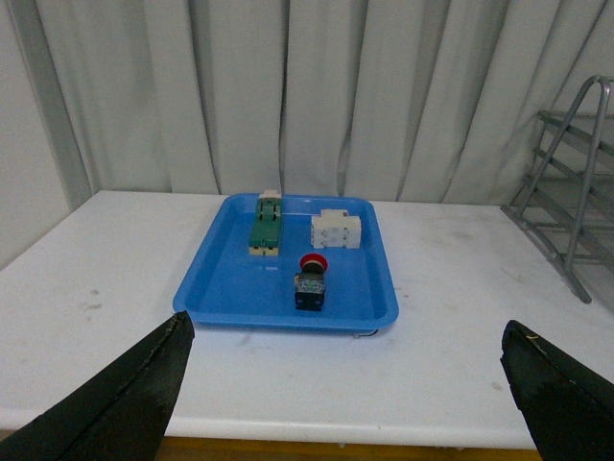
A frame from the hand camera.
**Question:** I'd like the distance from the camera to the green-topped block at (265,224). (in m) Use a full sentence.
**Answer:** The camera sees the green-topped block at (265,224) at a depth of 0.601 m.

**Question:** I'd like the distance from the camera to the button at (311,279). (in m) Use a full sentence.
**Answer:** The camera sees the button at (311,279) at a depth of 0.476 m.

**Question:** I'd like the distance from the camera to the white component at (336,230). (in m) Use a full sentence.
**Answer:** The camera sees the white component at (336,230) at a depth of 0.593 m.

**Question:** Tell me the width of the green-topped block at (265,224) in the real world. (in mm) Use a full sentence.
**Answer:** Edge to edge, the green-topped block at (265,224) spans 45 mm.

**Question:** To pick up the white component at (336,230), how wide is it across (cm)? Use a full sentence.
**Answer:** A gripper closing on the white component at (336,230) needs an opening of about 7.7 cm.

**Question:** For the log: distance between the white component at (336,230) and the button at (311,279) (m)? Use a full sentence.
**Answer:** The estimated distance from the button at (311,279) to the white component at (336,230) is 0.138 m.

